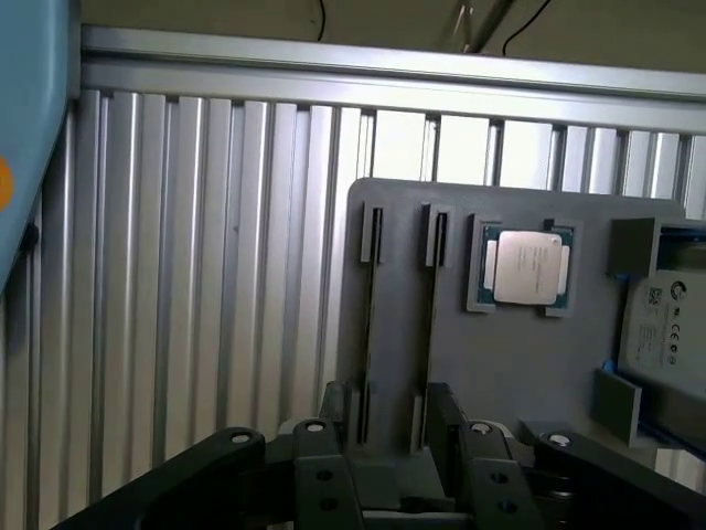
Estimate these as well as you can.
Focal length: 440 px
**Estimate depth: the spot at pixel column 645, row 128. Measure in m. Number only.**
0.270

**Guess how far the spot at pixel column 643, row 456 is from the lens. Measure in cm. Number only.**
27.6

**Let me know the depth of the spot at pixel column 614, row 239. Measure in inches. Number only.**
10.2

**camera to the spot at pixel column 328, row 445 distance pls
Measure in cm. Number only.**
9.6

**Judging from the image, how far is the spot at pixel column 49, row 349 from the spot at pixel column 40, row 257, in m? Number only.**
0.059

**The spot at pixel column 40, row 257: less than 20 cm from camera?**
No

